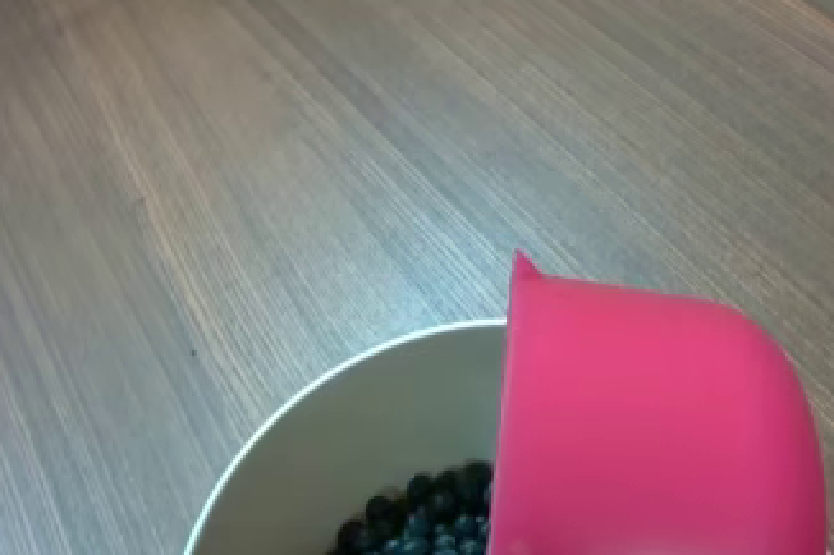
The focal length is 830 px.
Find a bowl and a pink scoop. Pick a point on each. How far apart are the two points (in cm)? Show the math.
Bowl: at (397, 415), depth ≈ 26.5 cm
Pink scoop: at (658, 507), depth ≈ 11.5 cm
Gap in the image plane ≈ 5.2 cm
Depth gap = 26.5 - 11.5 = 15.0 cm
Straight-line distance = √(gap in the image plane² + depth gap²) = √(5.2² + 15.0²) = 15.9 cm
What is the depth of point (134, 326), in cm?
40.3
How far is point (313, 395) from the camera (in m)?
0.24
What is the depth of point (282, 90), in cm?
48.5
